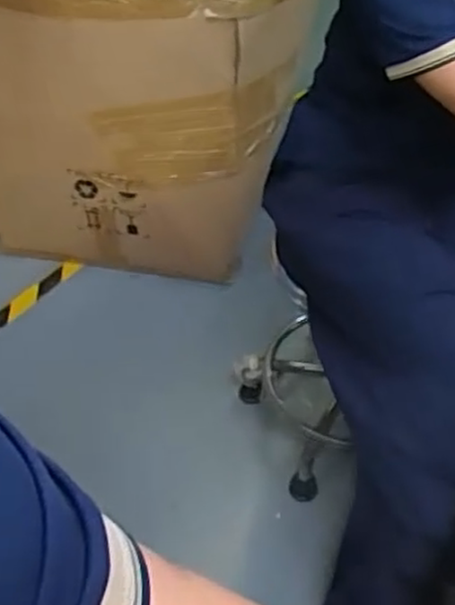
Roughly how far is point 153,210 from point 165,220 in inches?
1.46

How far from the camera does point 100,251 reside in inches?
60.80

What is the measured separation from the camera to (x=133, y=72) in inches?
47.89

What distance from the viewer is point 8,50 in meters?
1.24

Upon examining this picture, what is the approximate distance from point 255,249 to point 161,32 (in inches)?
19.89

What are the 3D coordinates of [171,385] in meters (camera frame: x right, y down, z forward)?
(-0.114, 0.171, 1.539)

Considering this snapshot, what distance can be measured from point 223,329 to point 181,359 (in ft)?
0.36

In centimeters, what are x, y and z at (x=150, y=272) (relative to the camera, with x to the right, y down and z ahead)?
(-16.7, -6.7, 156.7)

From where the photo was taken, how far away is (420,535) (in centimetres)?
78.3

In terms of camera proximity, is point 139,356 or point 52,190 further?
point 139,356

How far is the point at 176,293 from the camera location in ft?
5.12

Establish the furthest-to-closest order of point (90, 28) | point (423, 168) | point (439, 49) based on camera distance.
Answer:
point (90, 28), point (423, 168), point (439, 49)

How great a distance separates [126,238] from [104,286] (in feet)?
0.41

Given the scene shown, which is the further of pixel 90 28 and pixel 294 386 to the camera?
pixel 294 386

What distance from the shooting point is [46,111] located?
1.27 metres

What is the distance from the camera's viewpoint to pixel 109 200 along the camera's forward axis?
4.665ft

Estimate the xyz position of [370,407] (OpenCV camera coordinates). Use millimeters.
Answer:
(164, 119, 825)

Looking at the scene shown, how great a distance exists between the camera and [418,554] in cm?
78.4

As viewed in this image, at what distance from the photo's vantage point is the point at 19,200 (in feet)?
4.75

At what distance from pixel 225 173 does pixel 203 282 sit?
0.29 m

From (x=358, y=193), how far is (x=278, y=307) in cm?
62.7

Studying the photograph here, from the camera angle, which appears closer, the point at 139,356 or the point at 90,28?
the point at 90,28

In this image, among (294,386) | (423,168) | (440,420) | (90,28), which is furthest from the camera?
(294,386)
